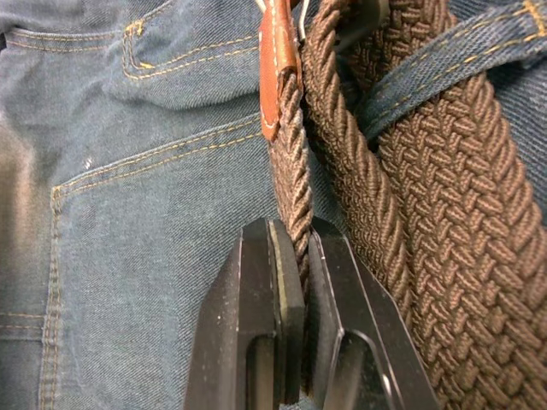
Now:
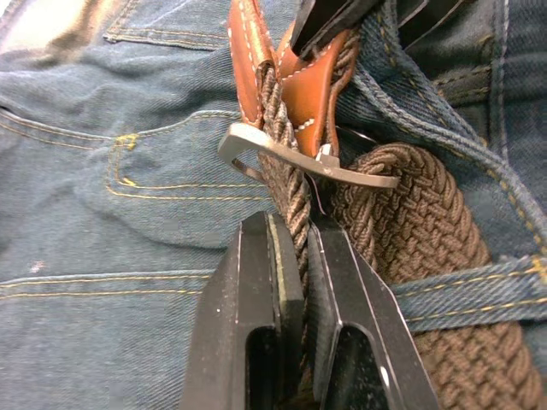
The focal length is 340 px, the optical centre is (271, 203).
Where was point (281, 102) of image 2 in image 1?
moved
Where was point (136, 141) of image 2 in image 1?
[143, 25]
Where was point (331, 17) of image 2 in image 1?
out of view
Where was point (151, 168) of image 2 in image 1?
[162, 47]
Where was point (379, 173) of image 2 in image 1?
moved
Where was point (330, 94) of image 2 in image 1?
moved
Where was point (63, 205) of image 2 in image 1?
[95, 105]
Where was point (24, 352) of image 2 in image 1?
[98, 229]
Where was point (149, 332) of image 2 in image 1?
[191, 188]
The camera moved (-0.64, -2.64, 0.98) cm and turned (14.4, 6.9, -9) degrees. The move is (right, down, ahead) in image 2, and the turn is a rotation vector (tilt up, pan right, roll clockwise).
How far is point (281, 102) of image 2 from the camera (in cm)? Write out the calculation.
Match in image 1: it moved, so can't triangulate
Depth ≈ 8.8 cm
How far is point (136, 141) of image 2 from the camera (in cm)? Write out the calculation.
Match in image 1: (143, 25)
Lens distortion: small
Corrected for the turn = (143, 25) rotated by (-14.4, -6.9, 9) degrees = (132, 98)
Shift in y = 98 − 141 = -43 px
Pixels from centre = 98 − 203 = -105 px
Depth = (focal length × move down − pixels from centre × move ahead) / shift = (340 × (-2.64) − (-105) × 0.98) / (-43) = (-897.6 − (-102.9)) / (-43) = -794.7 / (-43) = 18.5 cm
